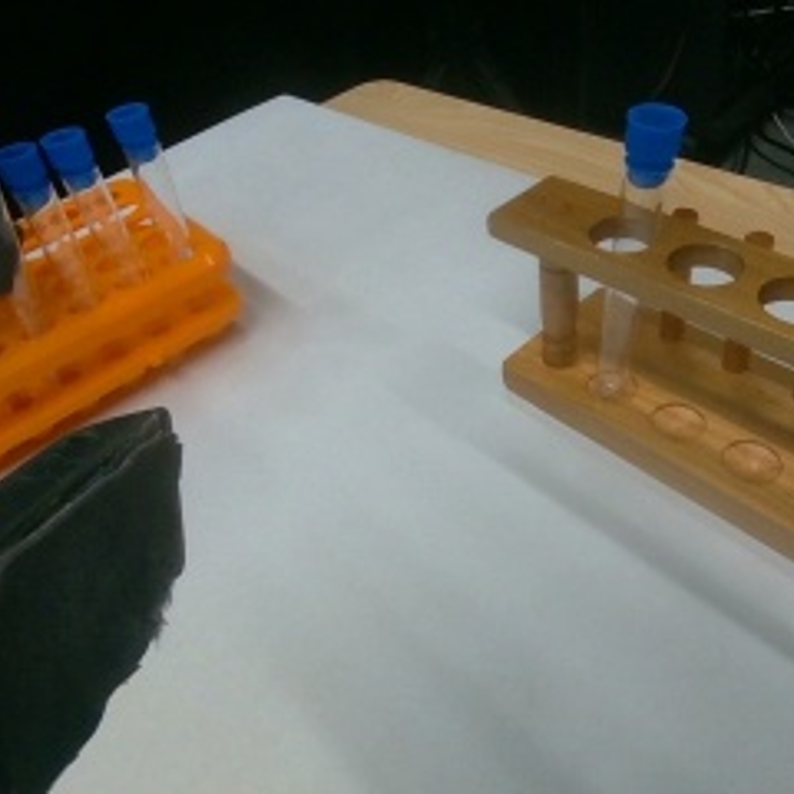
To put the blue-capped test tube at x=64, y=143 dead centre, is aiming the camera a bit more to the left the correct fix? Yes
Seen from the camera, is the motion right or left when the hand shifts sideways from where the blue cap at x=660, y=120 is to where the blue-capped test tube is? Left
